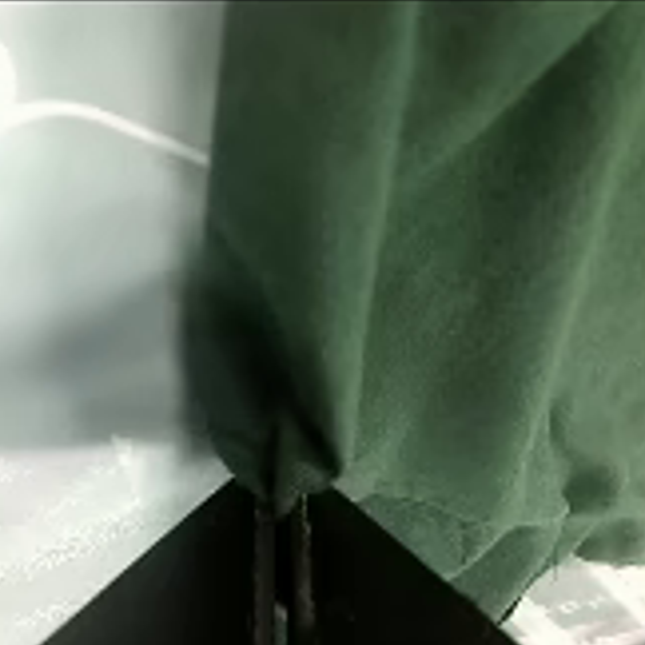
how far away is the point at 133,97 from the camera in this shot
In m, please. 0.110
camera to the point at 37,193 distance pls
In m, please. 0.111
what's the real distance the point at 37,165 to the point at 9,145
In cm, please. 0.4
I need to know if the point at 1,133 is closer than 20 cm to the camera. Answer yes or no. yes
